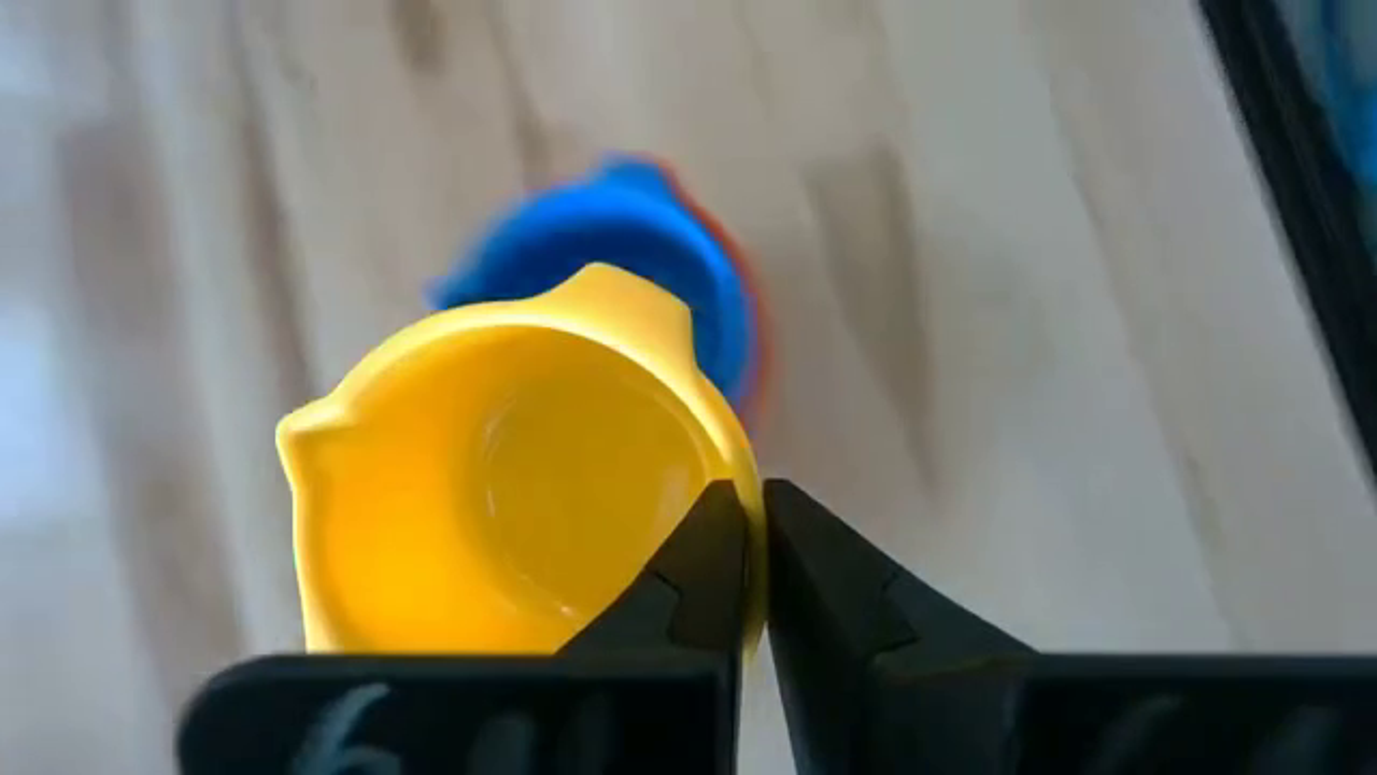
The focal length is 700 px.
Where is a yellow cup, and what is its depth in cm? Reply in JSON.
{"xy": [504, 459], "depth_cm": 13.1}
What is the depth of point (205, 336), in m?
0.252
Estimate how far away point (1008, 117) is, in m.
0.224
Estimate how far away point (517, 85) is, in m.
0.246
